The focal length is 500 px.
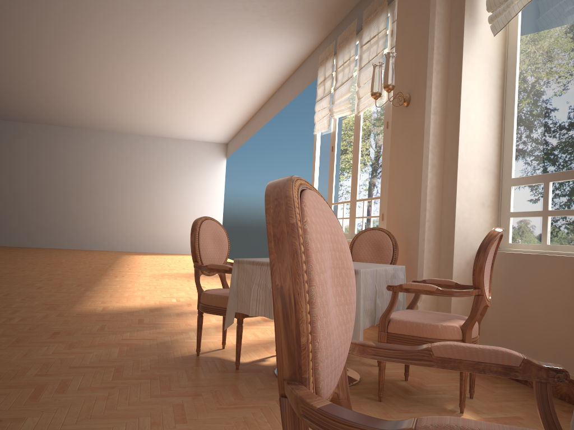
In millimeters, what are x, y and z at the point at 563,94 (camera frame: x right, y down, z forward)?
(1713, -782, 3079)

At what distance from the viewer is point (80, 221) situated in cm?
1641

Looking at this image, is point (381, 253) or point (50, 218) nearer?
point (381, 253)

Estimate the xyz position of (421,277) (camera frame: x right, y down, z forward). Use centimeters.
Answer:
(98, 41, 362)

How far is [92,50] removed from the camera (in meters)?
9.05

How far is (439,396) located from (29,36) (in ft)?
29.1

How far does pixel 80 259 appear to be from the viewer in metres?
11.8

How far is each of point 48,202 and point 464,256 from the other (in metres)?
15.6

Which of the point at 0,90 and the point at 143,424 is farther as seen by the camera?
the point at 0,90

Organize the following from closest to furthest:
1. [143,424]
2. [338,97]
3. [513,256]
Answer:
[143,424], [513,256], [338,97]

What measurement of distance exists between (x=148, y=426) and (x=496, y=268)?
241cm

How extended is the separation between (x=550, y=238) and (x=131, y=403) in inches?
103

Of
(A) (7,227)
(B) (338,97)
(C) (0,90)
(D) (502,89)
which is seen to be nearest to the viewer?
(D) (502,89)

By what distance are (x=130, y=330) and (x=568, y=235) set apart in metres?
3.21

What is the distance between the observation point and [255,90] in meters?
11.0

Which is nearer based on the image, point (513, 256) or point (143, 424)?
point (143, 424)

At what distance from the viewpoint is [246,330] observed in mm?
4260

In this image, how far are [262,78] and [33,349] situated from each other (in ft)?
26.0

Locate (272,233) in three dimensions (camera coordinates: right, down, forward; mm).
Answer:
(-21, 18, 717)

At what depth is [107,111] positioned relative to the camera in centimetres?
1380

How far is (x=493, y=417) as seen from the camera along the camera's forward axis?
241 centimetres

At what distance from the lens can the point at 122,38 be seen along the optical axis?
8382mm

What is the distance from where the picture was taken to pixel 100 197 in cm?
1659
